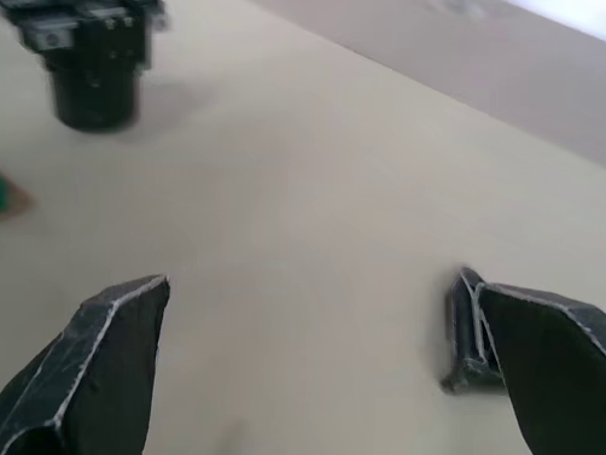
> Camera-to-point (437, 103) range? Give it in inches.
Looks like 14.5 in.
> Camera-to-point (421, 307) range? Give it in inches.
Looks like 8.3 in.
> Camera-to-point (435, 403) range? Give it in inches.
Looks like 6.9 in.
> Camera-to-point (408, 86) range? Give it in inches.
Looks like 15.0 in.
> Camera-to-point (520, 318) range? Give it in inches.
Looks like 3.4 in.
